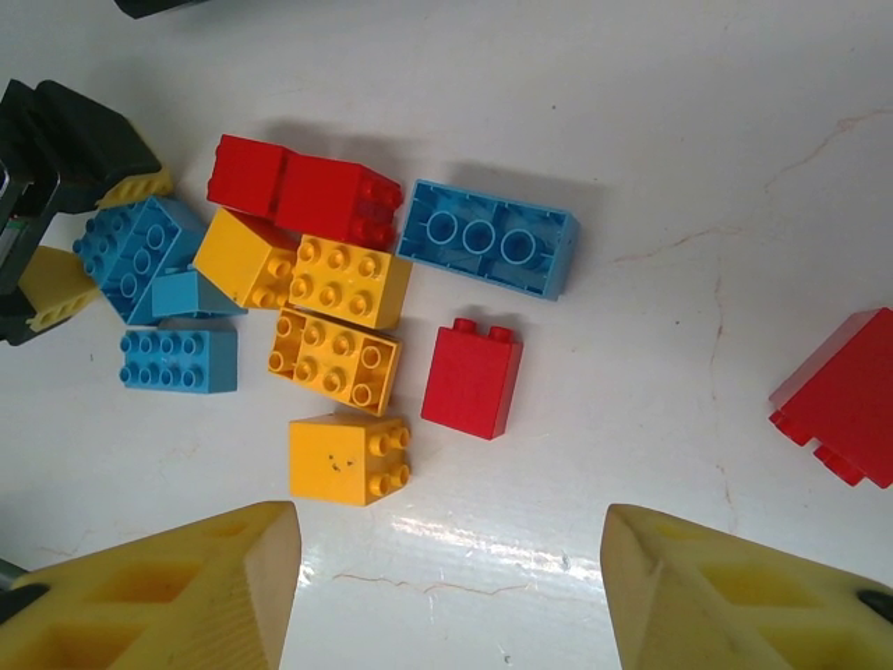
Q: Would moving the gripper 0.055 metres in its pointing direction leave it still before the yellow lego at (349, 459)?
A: yep
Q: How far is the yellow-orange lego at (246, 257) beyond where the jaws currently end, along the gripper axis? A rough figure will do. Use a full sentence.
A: Projected onto the approach axis, the distance from the fingertips to the yellow-orange lego at (246, 257) comes to 0.16 metres.
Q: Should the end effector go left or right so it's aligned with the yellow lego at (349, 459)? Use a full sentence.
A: To reach the yellow lego at (349, 459), the hand has to go left.
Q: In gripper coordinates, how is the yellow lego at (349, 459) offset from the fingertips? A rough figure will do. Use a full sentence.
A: In the end effector's own frame, reaching the yellow lego at (349, 459) takes a move of 0.04 metres left, 0.07 metres down and 0.10 metres forward.
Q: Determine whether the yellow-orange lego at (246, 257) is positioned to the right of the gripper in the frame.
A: nope
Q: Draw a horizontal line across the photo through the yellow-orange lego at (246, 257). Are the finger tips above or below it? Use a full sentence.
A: The finger tips appear below the yellow-orange lego at (246, 257) in the photo.
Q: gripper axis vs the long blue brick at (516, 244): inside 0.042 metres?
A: yep
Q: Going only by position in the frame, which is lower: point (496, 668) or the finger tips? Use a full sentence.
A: In the frame, point (496, 668) appears lower than the finger tips.
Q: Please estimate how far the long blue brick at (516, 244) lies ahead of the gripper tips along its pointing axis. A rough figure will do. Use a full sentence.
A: In the gripper's forward direction, the gap from the tips to the long blue brick at (516, 244) measures 0.13 metres.
